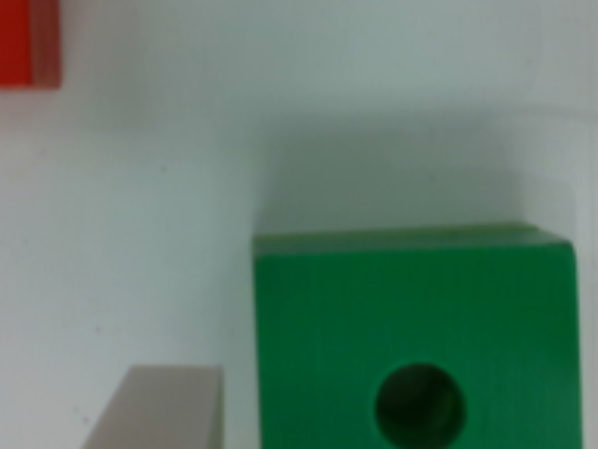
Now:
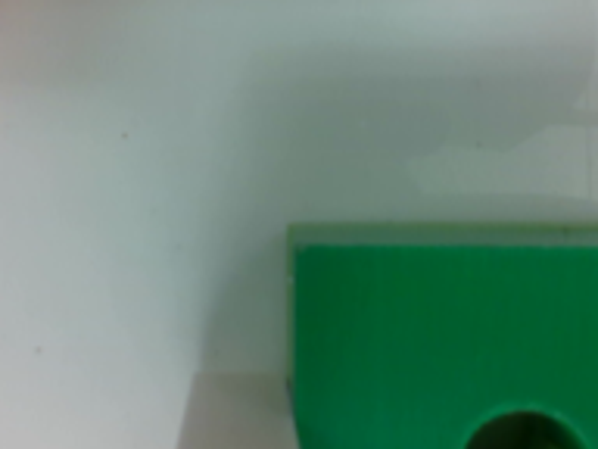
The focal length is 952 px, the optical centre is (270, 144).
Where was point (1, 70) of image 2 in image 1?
[72, 119]
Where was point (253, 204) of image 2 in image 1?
[260, 222]
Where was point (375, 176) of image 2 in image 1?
[353, 201]
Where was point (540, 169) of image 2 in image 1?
[479, 198]
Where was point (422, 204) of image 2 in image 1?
[388, 223]
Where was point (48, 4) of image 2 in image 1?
[107, 70]
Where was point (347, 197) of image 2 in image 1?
[331, 218]
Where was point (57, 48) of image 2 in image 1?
[114, 103]
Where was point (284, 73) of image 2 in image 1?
[285, 123]
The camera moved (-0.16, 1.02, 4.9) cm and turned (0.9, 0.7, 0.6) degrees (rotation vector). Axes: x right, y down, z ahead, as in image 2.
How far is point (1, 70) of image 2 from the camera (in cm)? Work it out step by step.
In image 1: (72, 119)
Lens distortion: small
Without the rotation = (72, 119) rotated by (-0.9, -0.7, -0.6) degrees = (60, 136)
Shift in y = 136 - 70 = 66 px
Pixels from centre = 136 - 144 = -8 px
Depth = (focal length * move down - pixels from centre * move ahead) / shift = (952 * 1.02 - (-8) * 4.9) / 66 = (971.04 - (-39.2)) / 66 = 1010.24 / 66 = 15.3 cm
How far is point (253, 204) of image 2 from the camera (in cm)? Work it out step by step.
In image 1: (260, 222)
Lens distortion: small
Without the rotation = (260, 222) rotated by (-0.9, -0.7, -0.6) degrees = (249, 237)
Shift in y = 237 - 204 = 33 px
Pixels from centre = 237 - 144 = 93 px
Depth = (focal length * move down - pixels from centre * move ahead) / shift = (952 * 1.02 - 93 * 4.9) / 33 = (971.04 - 455.7) / 33 = 515.34 / 33 = 15.6 cm
